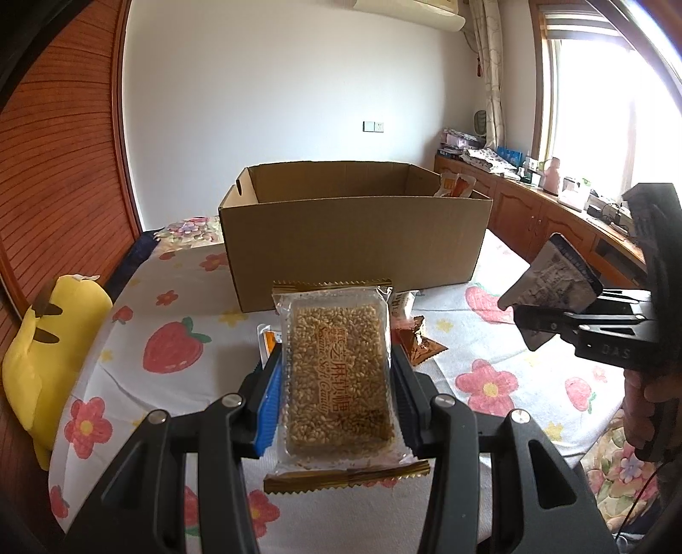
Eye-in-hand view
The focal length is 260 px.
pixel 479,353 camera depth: 9.0 in.
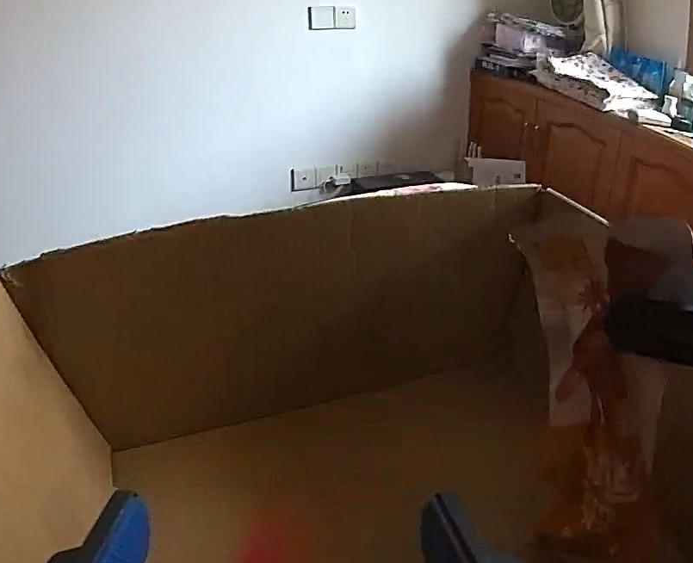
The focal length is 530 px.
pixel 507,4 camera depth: 73.8 in.
